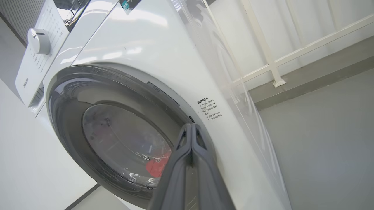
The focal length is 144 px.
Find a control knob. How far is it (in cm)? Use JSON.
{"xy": [39, 40], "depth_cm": 29.9}
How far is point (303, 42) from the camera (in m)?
0.934
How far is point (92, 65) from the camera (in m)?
0.250
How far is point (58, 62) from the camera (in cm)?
32.8
